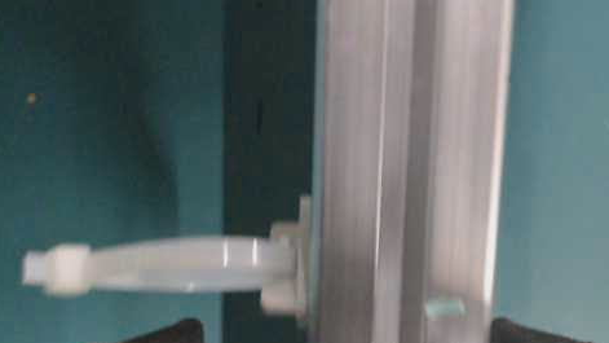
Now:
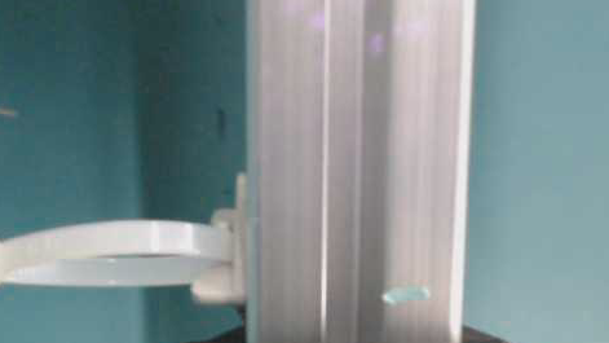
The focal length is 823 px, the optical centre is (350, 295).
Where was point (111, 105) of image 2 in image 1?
[146, 91]
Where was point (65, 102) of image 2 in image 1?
[95, 87]
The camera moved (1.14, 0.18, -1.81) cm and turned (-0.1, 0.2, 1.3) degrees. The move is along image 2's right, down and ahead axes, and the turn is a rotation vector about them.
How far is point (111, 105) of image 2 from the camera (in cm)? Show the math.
Match in image 1: (146, 91)
Lens distortion: small
Corrected for the turn = (146, 91) rotated by (0.1, -0.2, -1.3) degrees = (138, 94)
Shift in x = 138 − 111 = 27 px
Pixels from centre = 138 − 350 = -212 px
Depth = (focal length × move right − pixels from centre × move ahead) / shift = (823 × 1.14 − (-212) × (-1.81)) / 27 = (938.22 − 383.72) / 27 = 554.5 / 27 = 20.5 cm
